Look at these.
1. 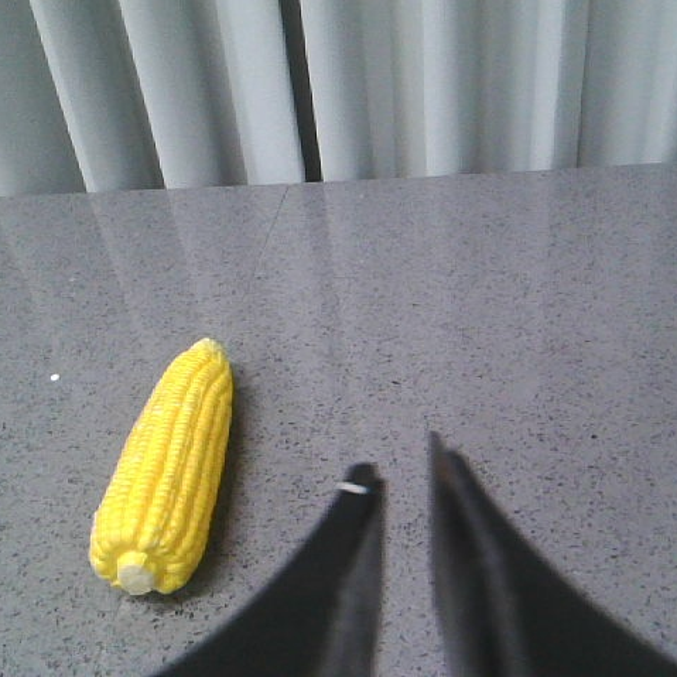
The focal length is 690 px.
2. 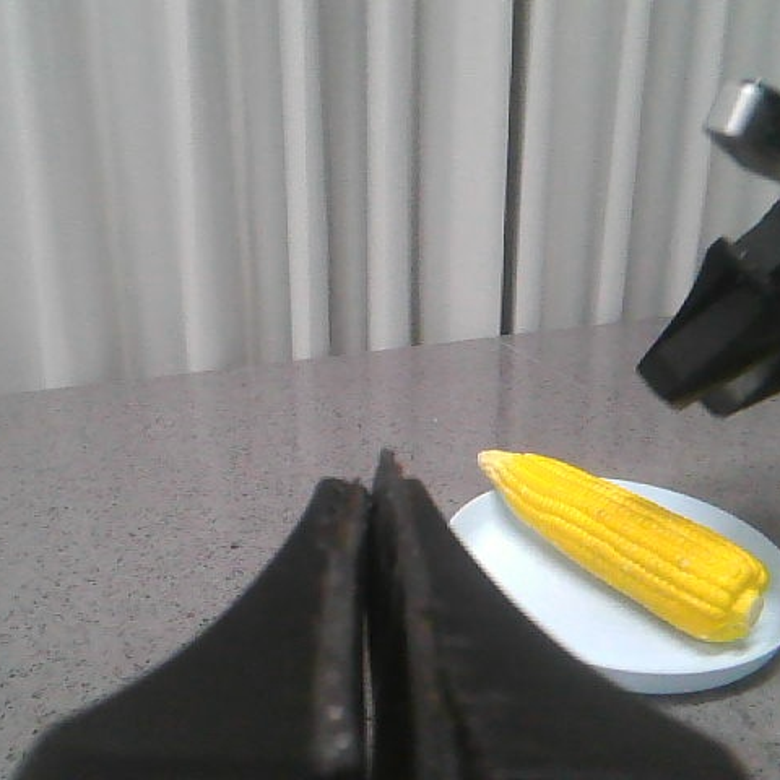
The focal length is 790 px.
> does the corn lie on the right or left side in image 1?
Left
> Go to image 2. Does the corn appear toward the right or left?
Right
